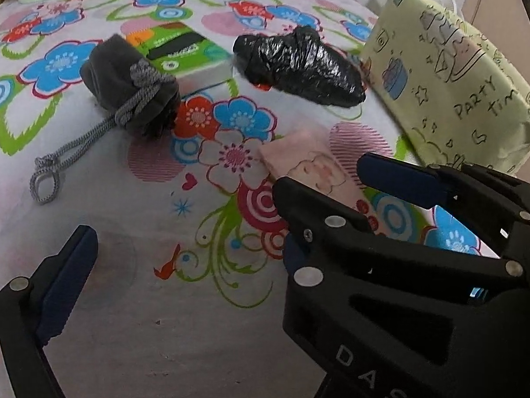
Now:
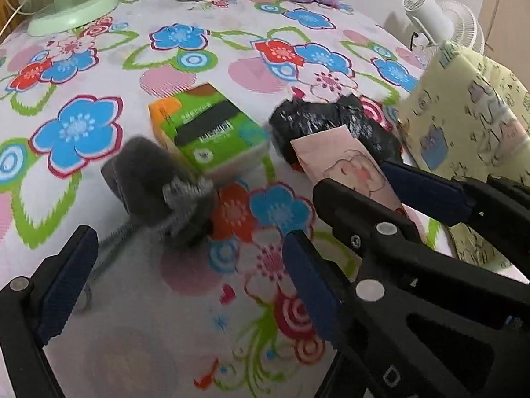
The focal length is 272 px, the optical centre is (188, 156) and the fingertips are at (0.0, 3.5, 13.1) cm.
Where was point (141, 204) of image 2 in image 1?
[110, 83]
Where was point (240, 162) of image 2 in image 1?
[205, 75]
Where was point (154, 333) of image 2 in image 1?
[117, 218]
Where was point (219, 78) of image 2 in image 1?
[192, 24]
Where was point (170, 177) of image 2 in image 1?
[137, 60]
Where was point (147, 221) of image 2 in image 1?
[116, 105]
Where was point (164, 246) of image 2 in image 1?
[131, 138]
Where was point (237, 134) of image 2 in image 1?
[201, 52]
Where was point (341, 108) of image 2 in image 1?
[298, 35]
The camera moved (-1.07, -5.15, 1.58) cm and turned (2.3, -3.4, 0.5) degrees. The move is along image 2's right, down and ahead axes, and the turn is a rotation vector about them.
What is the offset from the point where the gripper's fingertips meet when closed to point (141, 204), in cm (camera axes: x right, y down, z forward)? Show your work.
In image 1: (110, 83)
Lens distortion: small
Corrected for the turn = (110, 83) rotated by (-2.3, 3.4, -0.5) degrees = (127, 96)
Parallax in y = 96 - 204 = -108 px
Pixels from centre = 96 - 156 = -60 px
Depth = (focal length · move down - pixels from centre · move ahead) / parallax = (272 · (-5.15) - (-60) · 1.58) / (-108) = (-1400.8 - (-94.8)) / (-108) = -1306 / (-108) = 12.1 cm
Right of the camera = (x - centre x) · depth / focal length = (141 - 188) · 12.1 / 272 = -2.1 cm
Down from the camera = (y - centre y) · depth / focal length = (204 - 156) · 12.1 / 272 = 2.1 cm
From the fingertips = (right, down, depth) - fingertips = (-2.1, 2.1, 12.1) - (0.0, 3.5, 13.1) = (-2.1, -1.4, -1.0) cm
Between the fingers? maybe
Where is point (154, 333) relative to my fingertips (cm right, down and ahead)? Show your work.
In image 1: (117, 218)
Lens distortion: too large to triangulate
Depth by eye ≈ 11.3 cm
Right of the camera ≈ -1.7 cm
Down from the camera ≈ 8.8 cm
From the fingertips = (right, down, depth) - fingertips = (-1.7, 8.8, 11.3) - (0.0, 3.5, 13.1) = (-1.7, 5.3, -1.8) cm
Between the fingers? no
